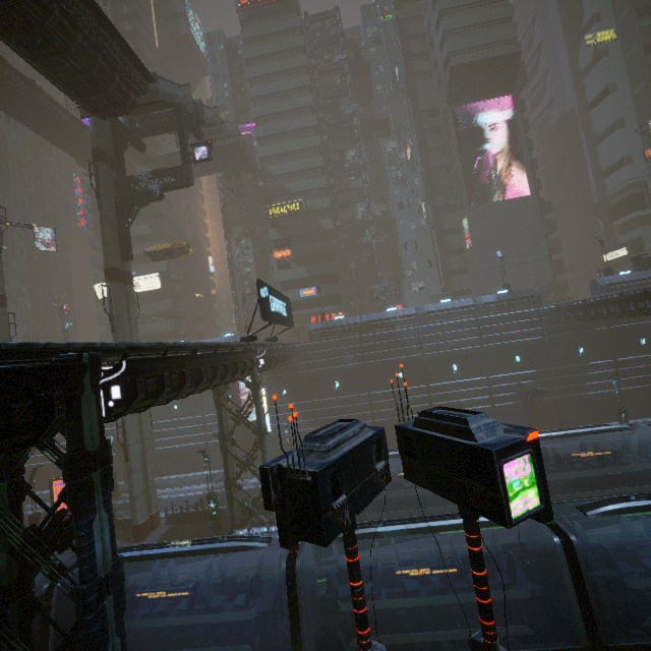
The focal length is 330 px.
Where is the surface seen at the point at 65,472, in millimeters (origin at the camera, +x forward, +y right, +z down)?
(7559, -6035, 3413)

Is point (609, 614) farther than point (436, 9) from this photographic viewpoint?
No

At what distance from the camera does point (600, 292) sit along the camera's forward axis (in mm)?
33094

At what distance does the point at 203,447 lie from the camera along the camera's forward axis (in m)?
35.0

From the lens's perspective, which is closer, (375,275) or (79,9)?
(79,9)

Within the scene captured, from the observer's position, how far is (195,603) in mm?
11438

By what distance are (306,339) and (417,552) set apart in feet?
120

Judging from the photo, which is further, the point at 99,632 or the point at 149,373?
the point at 149,373

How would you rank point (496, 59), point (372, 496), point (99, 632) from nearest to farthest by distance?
point (372, 496) → point (99, 632) → point (496, 59)

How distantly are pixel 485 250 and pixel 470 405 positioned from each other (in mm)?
22583

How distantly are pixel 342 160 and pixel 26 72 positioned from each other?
6636 cm

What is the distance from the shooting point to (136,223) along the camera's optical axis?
50969 millimetres

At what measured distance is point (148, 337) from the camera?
49938 millimetres

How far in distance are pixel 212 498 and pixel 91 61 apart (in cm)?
2685

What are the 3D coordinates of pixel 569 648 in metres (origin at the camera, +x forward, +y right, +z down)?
(8.98, 6.72, 8.91)

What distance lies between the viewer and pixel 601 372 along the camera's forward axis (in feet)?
104

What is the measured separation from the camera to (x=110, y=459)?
8578 millimetres

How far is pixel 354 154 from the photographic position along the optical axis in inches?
1886

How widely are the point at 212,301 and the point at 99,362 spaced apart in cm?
5681

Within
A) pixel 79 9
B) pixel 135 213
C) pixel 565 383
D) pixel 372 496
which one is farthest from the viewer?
pixel 565 383

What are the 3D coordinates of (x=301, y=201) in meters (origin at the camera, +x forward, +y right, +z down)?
(45.03, -3.31, -17.10)

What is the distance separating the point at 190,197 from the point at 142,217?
12.9 m

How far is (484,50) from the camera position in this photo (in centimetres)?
4262
